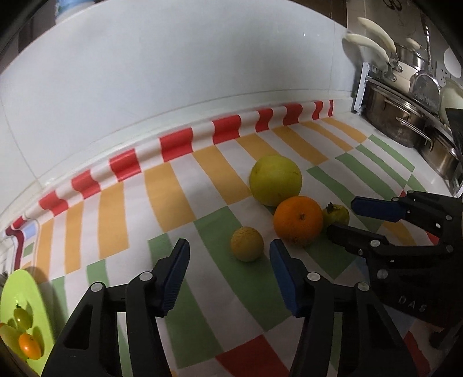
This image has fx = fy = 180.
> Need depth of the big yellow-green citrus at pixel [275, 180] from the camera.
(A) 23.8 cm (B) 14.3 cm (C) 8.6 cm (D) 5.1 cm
B
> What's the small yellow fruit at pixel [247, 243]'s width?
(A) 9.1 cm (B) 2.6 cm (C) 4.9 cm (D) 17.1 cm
B
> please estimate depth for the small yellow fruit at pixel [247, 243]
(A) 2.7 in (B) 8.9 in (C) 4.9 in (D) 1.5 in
C
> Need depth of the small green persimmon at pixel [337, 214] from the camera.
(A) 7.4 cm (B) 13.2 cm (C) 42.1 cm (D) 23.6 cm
B
